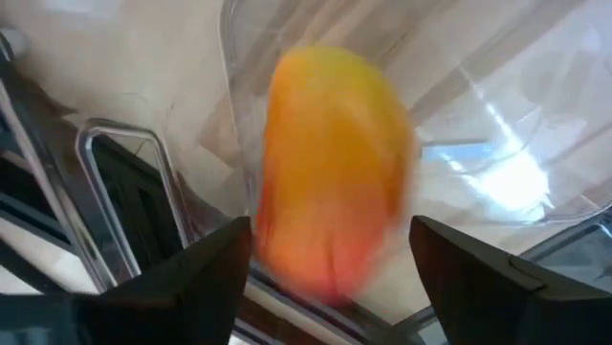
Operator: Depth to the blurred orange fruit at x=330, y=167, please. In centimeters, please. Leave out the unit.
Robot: 10.9
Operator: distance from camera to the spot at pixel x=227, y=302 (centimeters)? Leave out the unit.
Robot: 8.0
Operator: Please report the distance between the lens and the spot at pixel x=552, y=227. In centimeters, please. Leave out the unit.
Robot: 20.6
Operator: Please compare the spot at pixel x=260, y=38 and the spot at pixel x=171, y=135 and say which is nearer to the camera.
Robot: spot at pixel x=260, y=38
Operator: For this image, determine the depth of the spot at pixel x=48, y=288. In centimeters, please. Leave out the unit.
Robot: 22.9
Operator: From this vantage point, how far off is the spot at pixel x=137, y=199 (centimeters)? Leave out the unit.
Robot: 16.9
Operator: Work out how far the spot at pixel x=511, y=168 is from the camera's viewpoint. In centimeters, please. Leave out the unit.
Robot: 18.3
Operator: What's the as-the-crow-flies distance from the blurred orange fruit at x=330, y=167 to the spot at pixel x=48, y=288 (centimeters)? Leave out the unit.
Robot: 25.1
